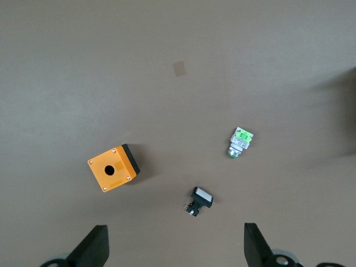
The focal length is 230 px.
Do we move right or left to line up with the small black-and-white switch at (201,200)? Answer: right
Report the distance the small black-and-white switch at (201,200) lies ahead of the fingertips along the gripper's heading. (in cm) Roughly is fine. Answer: 34 cm
